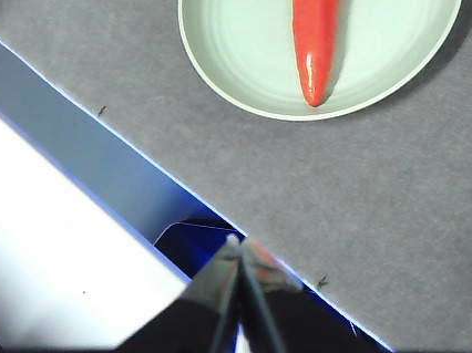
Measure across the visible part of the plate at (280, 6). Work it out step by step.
Physical size ~ 19.5 cm
Endpoints: (178, 6), (459, 6)
Apparent size = 459 - 178 = 281 px
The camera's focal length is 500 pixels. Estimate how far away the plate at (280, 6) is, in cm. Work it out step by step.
Depth = focal length * physical size / apparent size = 500 * 19.5 / 281 = 34.7 cm
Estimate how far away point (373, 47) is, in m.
0.348
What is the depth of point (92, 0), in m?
0.428
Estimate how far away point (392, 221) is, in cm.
32.2
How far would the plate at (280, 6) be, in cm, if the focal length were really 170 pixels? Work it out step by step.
Depth = focal length * physical size / apparent size = 170 * 19.5 / 281 = 11.8 cm
